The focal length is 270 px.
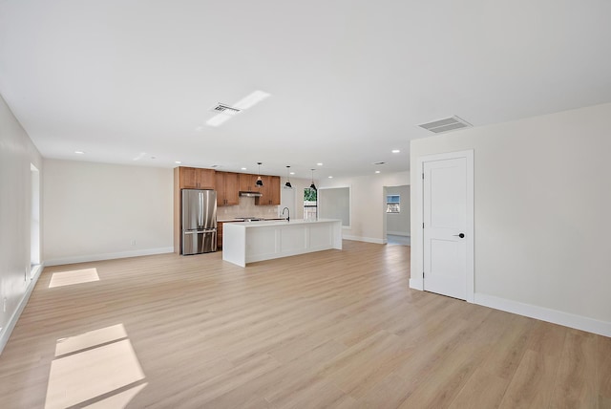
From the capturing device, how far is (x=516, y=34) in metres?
1.68

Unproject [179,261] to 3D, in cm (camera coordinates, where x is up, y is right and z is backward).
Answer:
(-137, -305, -638)

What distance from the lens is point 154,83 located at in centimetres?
234

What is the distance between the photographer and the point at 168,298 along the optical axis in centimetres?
384

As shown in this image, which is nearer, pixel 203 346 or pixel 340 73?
pixel 340 73

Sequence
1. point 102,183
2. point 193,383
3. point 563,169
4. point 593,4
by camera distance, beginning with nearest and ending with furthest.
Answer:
point 593,4 → point 193,383 → point 563,169 → point 102,183

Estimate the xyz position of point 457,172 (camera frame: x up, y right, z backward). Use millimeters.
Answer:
(463, 2206, -3840)

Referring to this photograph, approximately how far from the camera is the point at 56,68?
6.79 ft

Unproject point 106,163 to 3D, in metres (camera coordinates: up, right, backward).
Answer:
(1.01, -4.97, -6.61)

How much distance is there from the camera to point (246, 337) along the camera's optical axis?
2.73 metres

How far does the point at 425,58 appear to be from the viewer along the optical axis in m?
1.95

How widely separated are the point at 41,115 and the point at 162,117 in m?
1.38

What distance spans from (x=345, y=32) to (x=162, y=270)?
5.53 meters

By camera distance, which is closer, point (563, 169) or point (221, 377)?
point (221, 377)

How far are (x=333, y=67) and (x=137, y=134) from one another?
3.29m

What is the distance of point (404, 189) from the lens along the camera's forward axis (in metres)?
11.7

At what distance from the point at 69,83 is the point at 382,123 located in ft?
10.8

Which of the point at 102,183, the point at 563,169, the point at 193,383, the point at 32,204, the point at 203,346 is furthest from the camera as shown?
the point at 102,183

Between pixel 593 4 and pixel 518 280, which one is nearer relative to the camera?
pixel 593 4

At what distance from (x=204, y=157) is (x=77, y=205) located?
335cm

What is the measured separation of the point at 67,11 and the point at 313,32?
1381mm

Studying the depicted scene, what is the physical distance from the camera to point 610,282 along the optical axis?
9.18ft

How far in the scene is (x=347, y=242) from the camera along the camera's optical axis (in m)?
9.52
